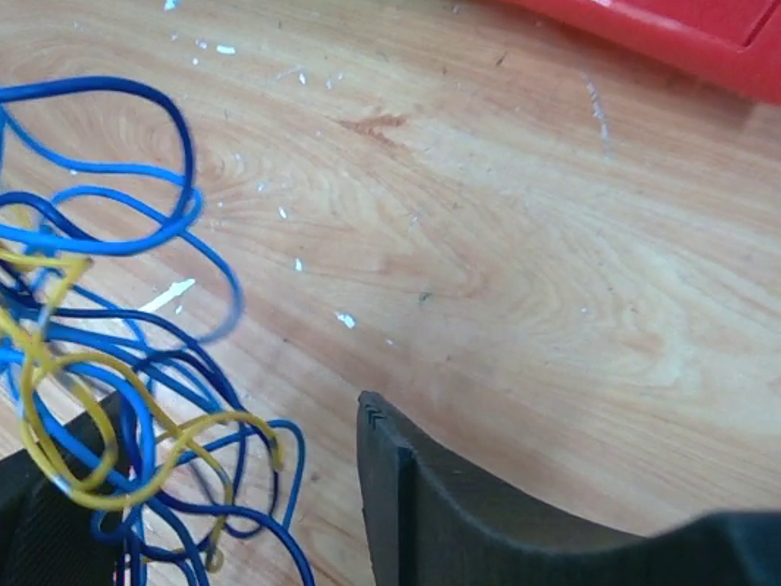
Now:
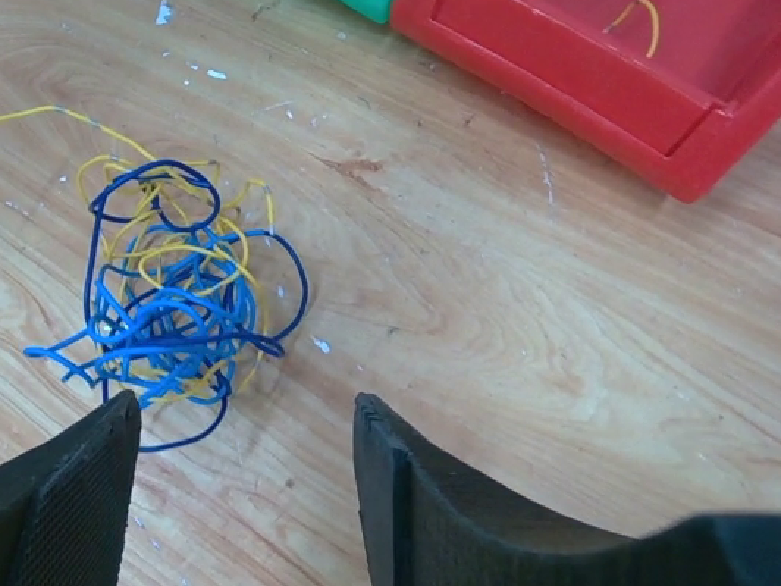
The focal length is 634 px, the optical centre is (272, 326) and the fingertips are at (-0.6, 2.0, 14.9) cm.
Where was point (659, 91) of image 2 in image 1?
out of view
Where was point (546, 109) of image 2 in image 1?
[591, 24]
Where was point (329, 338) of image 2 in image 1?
[354, 311]
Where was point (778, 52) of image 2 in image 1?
out of view
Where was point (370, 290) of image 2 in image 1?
[398, 254]
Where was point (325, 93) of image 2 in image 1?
[339, 52]
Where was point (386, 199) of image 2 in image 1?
[411, 154]
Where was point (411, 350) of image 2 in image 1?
[448, 317]
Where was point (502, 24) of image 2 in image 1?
out of view
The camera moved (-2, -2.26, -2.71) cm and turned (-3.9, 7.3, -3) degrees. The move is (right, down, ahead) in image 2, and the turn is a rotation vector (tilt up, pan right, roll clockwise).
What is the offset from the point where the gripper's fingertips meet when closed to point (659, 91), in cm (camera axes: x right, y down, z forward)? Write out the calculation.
Match in image 1: out of view, so can't triangulate
Estimated depth ≈ 18.7 cm
Right of the camera ≈ 11.6 cm
Down from the camera ≈ -7.0 cm
From the fingertips = (right, down, depth) − fingertips = (11.6, -7.0, 18.7) − (-0.6, 2.0, 14.9) = (12.2, -9.0, 3.8) cm
Between the fingers? no
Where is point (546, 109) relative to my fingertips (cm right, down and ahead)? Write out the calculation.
Match in image 1: (591, 24)
Lens distortion: small
With the camera's turn undone = (591, 24) rotated by (3.9, -7.3, 3) degrees = (520, 3)
Parallax in y = 3 − 109 = -106 px
Pixels from centre = 3 − 326 = -323 px
Depth = (focal length × move down − pixels from centre × move ahead) ÷ parallax = (634 × (-2.26) − (-323) × (-2.71)) ÷ (-106) = (-1432.84 − 875.33) ÷ (-106) = -2308.17 ÷ (-106) = 21.8 cm
Right of the camera = (x − centre x) × depth ÷ focal length = (546 − 272) × 21.8 ÷ 634 = 9.4 cm
Down from the camera = (y − centre y) × depth ÷ focal length = (109 − 326) × 21.8 ÷ 634 = -7.5 cm
From the fingertips = (right, down, depth) − fingertips = (9.4, -7.5, 21.8) − (-0.6, 2.0, 14.9) = (10.0, -9.5, 6.9) cm
Between the fingers? no
